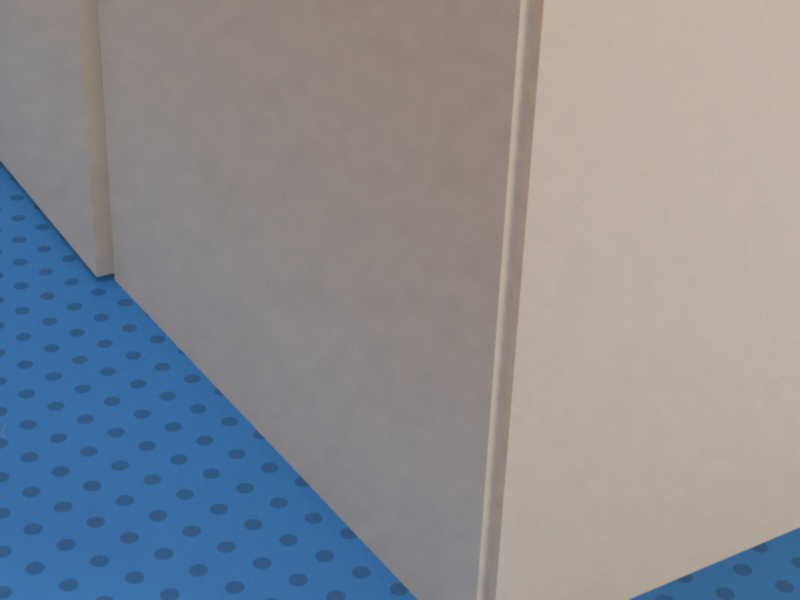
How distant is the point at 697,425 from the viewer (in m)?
0.593

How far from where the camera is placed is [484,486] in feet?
1.806

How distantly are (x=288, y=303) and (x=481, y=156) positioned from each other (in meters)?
0.166

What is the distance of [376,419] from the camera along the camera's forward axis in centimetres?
60.6

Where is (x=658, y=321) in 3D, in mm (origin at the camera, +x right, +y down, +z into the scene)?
(87, 7, 555)

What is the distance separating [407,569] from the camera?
61.5cm

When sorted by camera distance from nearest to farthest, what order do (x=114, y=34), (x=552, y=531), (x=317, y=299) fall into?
1. (x=552, y=531)
2. (x=317, y=299)
3. (x=114, y=34)

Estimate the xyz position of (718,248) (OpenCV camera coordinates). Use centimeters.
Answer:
(10.7, -1.7, 55.5)

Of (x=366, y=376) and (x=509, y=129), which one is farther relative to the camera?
(x=366, y=376)

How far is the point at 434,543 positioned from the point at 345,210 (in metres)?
0.123

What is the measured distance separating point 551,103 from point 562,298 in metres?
0.070

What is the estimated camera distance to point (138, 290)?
0.787 m

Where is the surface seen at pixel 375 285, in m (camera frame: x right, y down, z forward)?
(-0.009, -0.005, 0.581)

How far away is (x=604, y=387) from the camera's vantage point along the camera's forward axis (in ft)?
1.821

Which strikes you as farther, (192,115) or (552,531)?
(192,115)

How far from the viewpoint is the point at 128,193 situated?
767 mm

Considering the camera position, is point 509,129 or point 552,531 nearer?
point 509,129

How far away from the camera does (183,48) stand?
0.672 m

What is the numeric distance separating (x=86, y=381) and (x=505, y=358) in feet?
0.881

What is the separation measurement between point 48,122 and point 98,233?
0.067m

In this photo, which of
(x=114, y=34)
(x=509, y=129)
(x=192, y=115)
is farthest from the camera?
(x=114, y=34)

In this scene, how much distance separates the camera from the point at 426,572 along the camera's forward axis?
602 mm

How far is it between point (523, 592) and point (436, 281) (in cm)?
11.9
